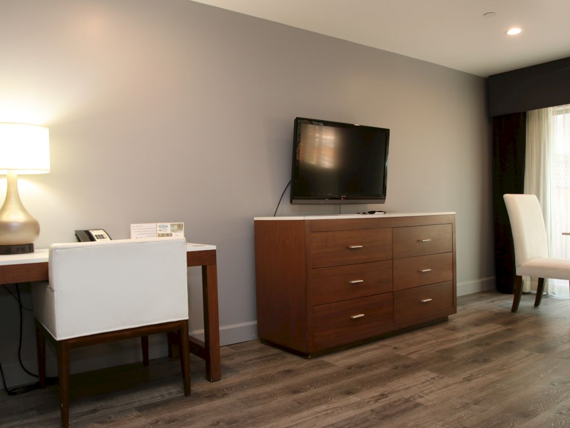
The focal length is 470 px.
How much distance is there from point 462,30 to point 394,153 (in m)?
1.13

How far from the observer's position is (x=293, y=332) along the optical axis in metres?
2.94

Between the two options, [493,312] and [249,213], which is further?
[493,312]

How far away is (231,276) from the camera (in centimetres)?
326

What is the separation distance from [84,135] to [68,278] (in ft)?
3.45

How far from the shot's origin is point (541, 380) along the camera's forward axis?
7.91 feet

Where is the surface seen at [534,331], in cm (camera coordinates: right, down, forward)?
(181, 85, 337)

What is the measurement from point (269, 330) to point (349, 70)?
7.38 feet

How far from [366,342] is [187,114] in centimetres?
195

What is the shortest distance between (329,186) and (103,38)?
180 centimetres

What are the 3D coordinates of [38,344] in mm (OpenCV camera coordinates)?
(-1303, 688, 2455)

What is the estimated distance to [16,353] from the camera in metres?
2.50

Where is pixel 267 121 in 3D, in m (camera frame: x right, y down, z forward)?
(-0.13, -0.68, 3.44)

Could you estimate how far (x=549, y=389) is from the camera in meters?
2.29

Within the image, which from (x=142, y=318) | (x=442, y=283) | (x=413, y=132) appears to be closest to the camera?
(x=142, y=318)

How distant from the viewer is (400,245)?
11.1 feet

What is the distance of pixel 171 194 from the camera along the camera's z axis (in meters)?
2.99

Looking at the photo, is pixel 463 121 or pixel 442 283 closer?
pixel 442 283

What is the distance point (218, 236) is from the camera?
3193 mm

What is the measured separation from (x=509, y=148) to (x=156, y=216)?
3.90 m

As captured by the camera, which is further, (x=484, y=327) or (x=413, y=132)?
(x=413, y=132)

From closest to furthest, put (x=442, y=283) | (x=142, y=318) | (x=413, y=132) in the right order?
1. (x=142, y=318)
2. (x=442, y=283)
3. (x=413, y=132)

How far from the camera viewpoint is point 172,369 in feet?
8.84
